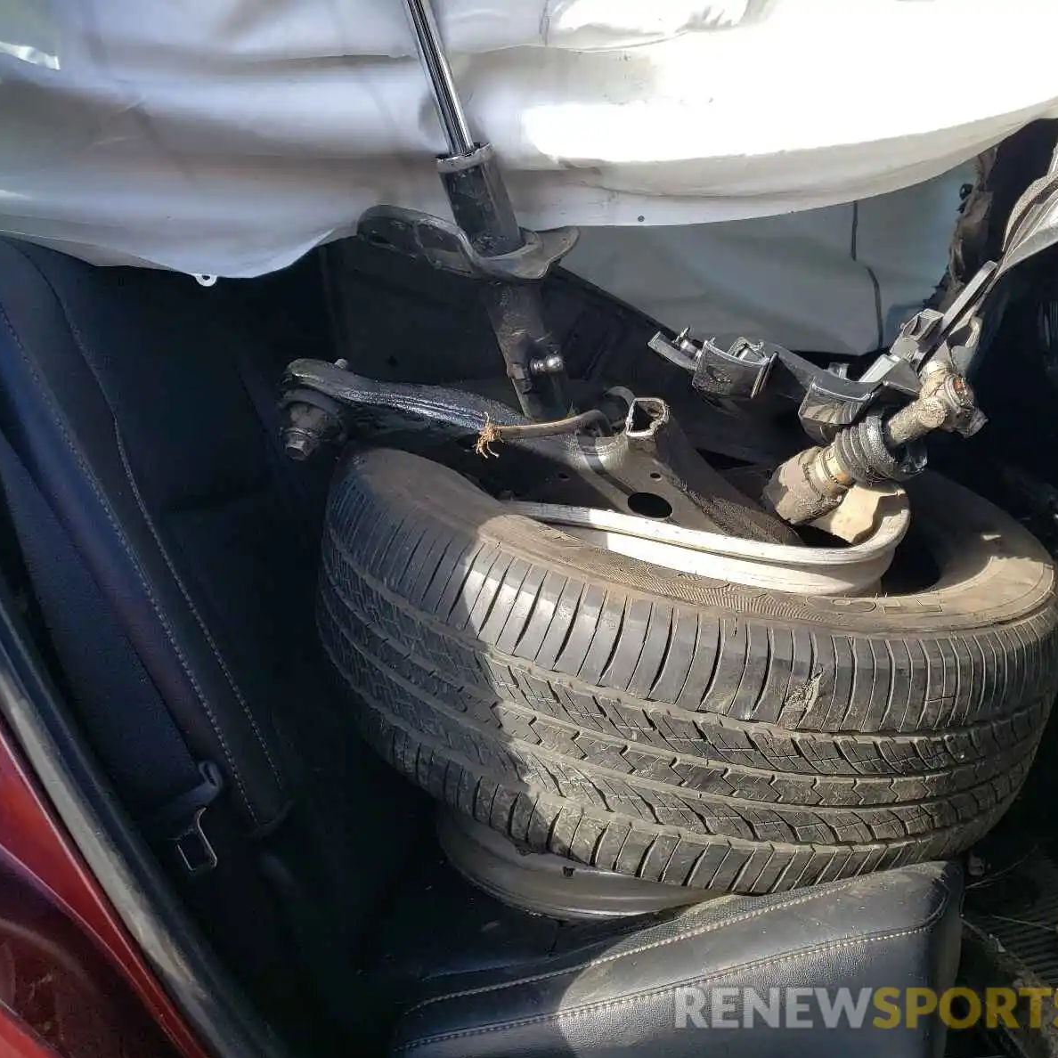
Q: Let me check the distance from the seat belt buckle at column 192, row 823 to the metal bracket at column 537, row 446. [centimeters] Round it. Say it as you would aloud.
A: forty-four centimetres
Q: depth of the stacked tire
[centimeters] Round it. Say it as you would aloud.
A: ninety centimetres
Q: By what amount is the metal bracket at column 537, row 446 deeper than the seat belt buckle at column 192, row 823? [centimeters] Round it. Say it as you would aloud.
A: seventeen centimetres
